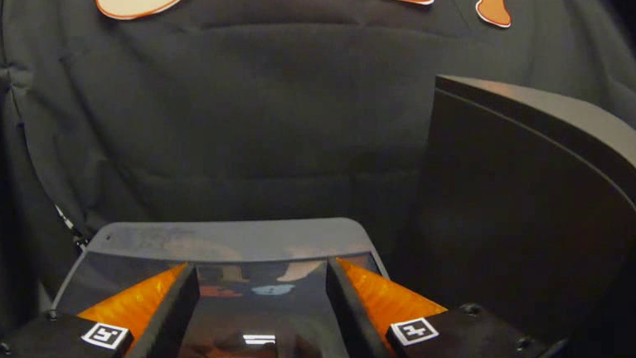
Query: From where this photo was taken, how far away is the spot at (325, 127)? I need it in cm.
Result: 43.0 cm.
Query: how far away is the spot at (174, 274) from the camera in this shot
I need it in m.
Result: 0.124 m.
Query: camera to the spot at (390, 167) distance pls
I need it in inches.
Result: 19.2 in.
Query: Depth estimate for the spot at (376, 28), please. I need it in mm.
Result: 358 mm.
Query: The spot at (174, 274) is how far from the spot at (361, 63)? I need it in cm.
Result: 40.4 cm.
